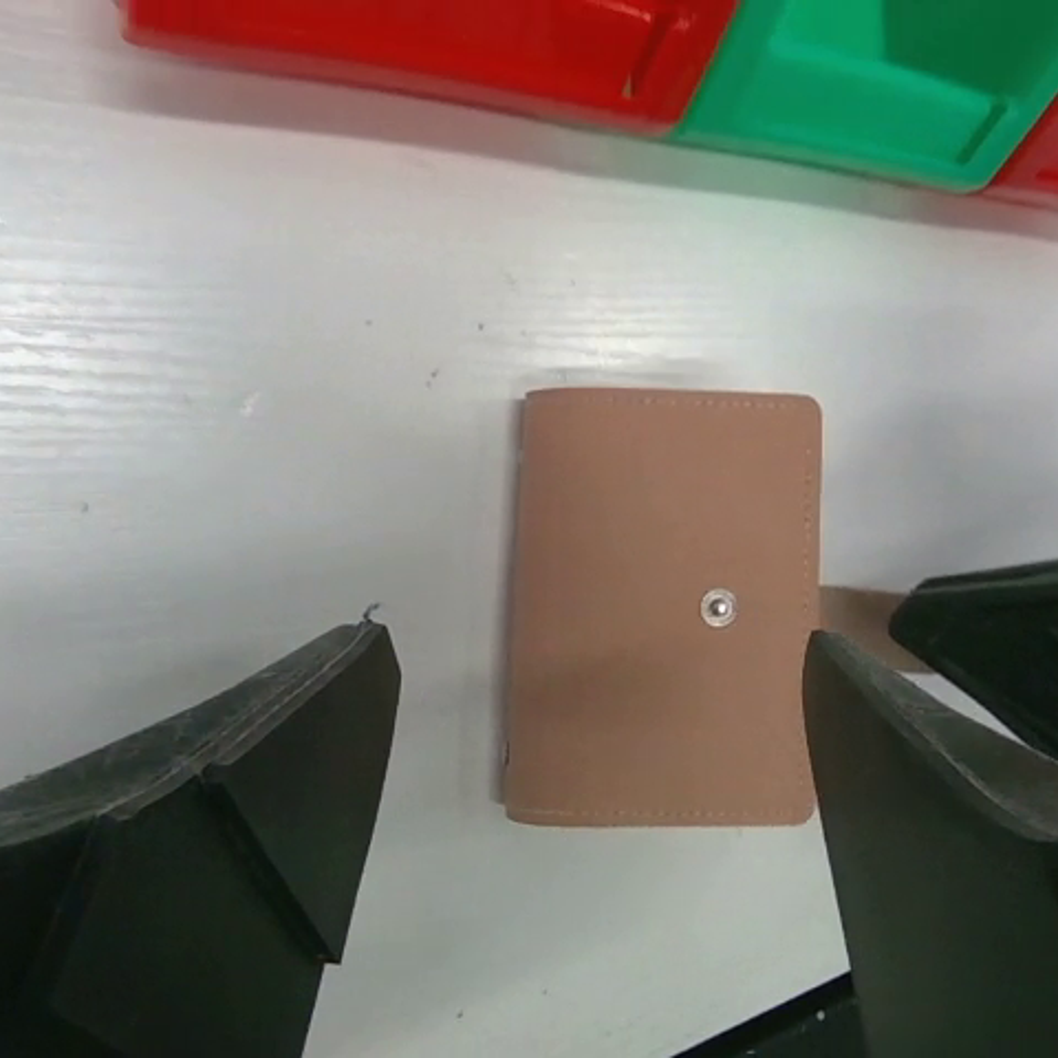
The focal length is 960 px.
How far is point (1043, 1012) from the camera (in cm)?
6.3
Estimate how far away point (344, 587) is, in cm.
21.5
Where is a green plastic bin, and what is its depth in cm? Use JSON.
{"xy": [902, 89], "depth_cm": 25.3}
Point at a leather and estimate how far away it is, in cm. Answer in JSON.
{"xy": [668, 497], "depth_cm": 23.9}
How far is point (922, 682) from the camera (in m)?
0.269
